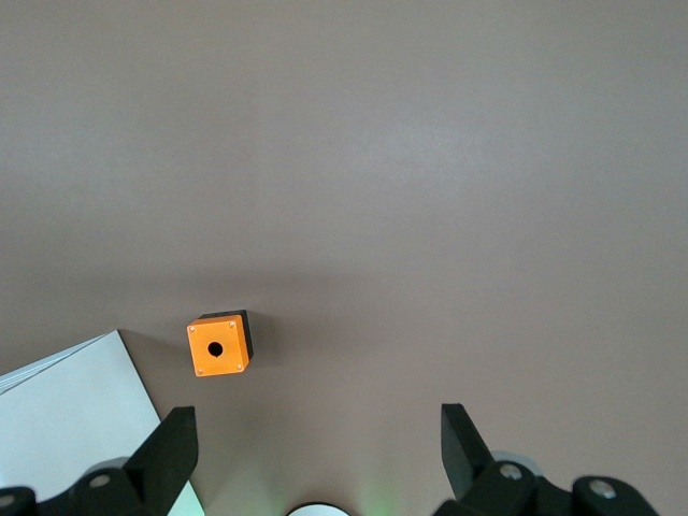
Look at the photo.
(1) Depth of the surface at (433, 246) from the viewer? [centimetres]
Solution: Roughly 62.9 centimetres.
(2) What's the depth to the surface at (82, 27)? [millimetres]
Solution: Roughly 595 millimetres.
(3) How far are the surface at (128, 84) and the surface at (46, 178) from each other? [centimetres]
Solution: Roughly 19.4 centimetres.
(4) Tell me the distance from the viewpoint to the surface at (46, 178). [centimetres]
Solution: Roughly 62.9 centimetres.
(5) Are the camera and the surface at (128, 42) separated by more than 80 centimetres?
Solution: No.
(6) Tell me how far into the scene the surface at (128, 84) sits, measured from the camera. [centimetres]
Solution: Roughly 60.5 centimetres.
